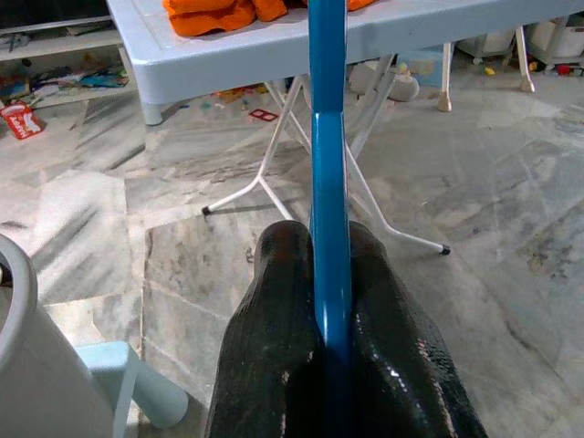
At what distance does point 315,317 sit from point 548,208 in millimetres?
1437

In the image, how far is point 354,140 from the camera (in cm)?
84.0

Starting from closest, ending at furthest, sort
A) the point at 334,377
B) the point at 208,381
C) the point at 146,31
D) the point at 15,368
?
the point at 334,377 < the point at 15,368 < the point at 146,31 < the point at 208,381

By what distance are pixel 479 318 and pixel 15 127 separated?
2.069 meters

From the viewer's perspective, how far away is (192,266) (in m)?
1.114

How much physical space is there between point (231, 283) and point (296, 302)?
103.1 cm

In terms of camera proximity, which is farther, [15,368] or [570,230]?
[570,230]

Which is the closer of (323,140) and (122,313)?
(323,140)

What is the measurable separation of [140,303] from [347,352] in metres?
1.083

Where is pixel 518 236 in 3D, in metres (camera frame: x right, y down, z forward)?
(0.681, 0.062, 1.143)

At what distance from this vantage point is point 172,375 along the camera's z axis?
2.893 ft

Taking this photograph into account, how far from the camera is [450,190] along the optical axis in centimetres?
131.4

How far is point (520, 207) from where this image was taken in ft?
4.073

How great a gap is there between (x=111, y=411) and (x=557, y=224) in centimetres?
129.5

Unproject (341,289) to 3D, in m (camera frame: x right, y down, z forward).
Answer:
(0.008, 0.013, 0.065)

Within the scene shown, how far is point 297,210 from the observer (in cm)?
128.6

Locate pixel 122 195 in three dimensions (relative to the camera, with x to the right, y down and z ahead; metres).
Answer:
(-0.644, -0.078, 1.386)

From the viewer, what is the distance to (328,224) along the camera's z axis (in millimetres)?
70

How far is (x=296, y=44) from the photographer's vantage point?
40.1 centimetres

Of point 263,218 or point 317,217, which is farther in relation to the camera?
point 263,218

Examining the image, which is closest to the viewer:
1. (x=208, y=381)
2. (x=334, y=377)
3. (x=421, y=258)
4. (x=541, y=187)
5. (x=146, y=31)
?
(x=334, y=377)

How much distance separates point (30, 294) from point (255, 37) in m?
0.354

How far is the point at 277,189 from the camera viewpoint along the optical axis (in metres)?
1.370
